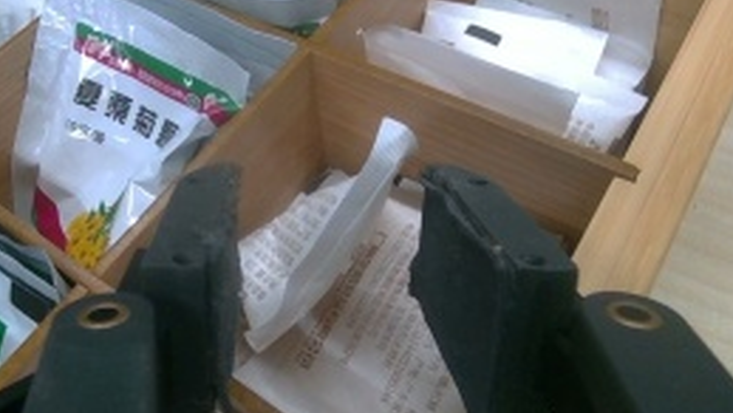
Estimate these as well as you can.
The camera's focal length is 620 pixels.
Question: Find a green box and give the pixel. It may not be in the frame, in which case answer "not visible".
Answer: not visible

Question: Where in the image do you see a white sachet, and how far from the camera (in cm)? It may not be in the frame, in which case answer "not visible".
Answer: [326, 236], 11.1cm

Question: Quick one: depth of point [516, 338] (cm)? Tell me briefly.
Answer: Looks like 7.4cm.

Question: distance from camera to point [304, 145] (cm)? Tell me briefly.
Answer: Roughly 15.4cm.

